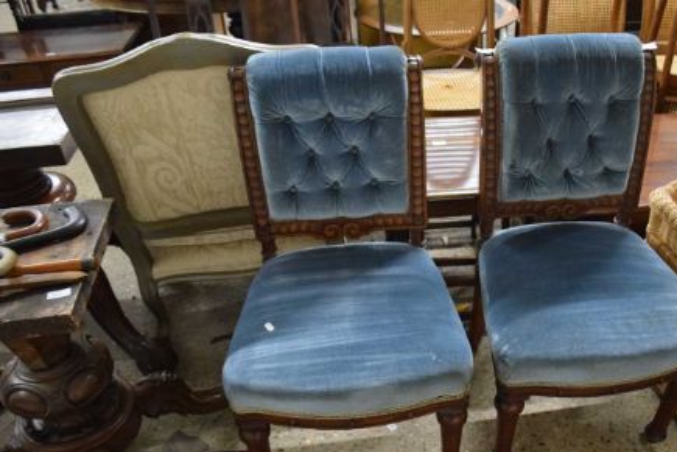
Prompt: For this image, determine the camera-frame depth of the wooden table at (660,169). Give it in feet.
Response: 6.6

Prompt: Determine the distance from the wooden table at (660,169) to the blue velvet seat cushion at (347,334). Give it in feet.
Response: 3.2

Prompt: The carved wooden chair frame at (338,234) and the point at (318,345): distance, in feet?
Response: 1.1

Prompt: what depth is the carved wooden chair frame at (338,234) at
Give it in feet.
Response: 5.8

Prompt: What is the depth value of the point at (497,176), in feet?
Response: 5.7

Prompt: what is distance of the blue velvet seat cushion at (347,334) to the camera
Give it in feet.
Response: 5.0

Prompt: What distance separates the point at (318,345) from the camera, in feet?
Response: 4.9

